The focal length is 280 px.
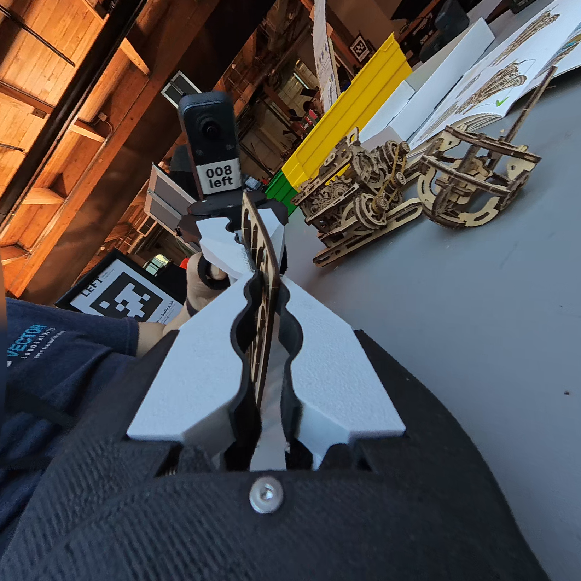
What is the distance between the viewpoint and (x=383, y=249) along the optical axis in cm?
26.1

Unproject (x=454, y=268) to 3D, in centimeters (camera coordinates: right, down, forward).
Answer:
(9.7, -1.3, 17.8)

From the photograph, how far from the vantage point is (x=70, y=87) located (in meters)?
3.029

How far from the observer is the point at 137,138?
4.620 metres

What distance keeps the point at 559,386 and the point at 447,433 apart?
0.067 meters

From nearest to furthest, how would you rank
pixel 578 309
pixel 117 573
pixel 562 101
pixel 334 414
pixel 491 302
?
pixel 117 573 → pixel 334 414 → pixel 578 309 → pixel 491 302 → pixel 562 101

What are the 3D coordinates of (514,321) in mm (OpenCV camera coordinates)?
(95, 13, 129)

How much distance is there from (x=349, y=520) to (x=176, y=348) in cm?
6.2

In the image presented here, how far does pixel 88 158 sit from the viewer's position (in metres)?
4.504

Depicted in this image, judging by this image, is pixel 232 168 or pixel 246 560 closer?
pixel 246 560

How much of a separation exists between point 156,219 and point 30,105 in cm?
340.4

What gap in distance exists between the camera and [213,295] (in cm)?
29.2

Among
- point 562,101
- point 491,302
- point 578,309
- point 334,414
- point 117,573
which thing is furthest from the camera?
point 562,101

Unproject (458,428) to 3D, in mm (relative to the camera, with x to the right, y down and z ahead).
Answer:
(38, 31, 67)

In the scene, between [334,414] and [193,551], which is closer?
[193,551]

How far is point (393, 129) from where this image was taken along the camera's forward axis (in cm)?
40.8

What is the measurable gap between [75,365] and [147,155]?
549.9 centimetres

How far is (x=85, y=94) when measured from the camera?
3135 mm

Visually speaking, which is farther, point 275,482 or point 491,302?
point 491,302

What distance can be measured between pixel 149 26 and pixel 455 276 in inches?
229.31

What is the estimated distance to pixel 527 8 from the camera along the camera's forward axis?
380 millimetres

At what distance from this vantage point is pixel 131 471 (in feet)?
0.178

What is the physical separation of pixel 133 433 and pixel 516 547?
0.245ft
